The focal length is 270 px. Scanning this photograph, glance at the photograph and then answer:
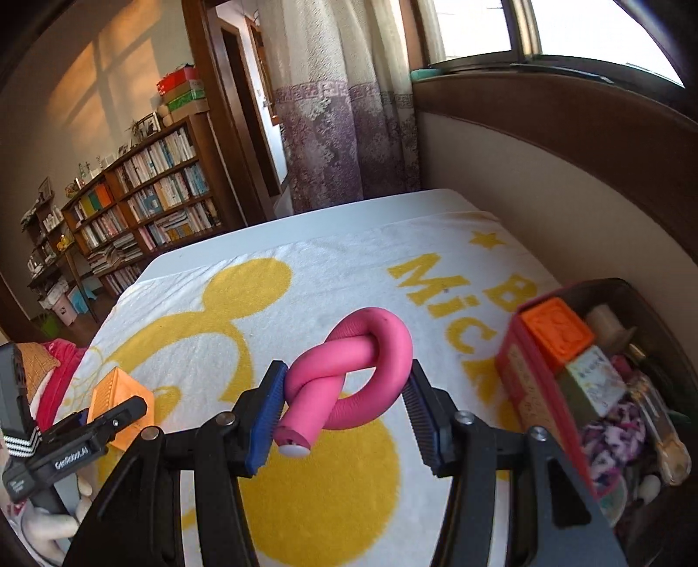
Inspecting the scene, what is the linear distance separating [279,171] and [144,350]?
303.7 centimetres

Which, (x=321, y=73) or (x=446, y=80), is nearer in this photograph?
(x=446, y=80)

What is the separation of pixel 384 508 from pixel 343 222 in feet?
1.449

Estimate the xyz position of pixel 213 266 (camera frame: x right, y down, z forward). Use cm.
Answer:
(-23.8, -5.7, 45.0)

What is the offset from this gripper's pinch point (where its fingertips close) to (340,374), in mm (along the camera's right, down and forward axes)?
(-2, -7, -31)

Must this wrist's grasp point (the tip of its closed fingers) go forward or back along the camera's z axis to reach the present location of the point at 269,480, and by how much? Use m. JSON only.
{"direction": "forward", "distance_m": 0.035}

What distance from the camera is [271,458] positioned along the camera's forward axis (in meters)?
0.179

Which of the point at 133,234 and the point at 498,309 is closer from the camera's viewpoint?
the point at 498,309

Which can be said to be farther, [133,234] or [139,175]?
[133,234]

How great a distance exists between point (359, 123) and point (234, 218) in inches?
46.62

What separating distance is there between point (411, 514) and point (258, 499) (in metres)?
0.111

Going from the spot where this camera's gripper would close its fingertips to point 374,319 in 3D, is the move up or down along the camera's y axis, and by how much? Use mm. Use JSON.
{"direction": "up", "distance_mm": 27}

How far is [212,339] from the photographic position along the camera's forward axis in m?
0.299

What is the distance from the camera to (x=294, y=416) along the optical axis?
0.279 feet

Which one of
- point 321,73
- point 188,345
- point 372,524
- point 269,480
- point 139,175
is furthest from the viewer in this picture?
point 139,175

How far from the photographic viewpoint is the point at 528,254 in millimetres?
303

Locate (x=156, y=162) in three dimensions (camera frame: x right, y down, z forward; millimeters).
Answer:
(-1173, -855, 1229)

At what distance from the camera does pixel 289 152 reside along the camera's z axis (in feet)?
2.466

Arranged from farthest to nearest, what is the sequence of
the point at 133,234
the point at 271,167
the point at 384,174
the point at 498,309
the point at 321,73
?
the point at 271,167, the point at 133,234, the point at 384,174, the point at 321,73, the point at 498,309

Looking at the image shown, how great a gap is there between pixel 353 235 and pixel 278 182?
105.02 inches

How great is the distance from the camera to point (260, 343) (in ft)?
0.927

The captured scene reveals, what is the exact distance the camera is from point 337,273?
0.351 meters

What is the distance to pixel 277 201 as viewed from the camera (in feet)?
8.282

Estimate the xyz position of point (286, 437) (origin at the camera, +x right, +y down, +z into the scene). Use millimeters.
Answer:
(-19, 48, 81)

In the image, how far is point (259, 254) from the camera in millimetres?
443

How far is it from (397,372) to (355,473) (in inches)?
4.54

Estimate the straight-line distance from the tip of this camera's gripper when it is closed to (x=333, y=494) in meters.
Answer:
0.104
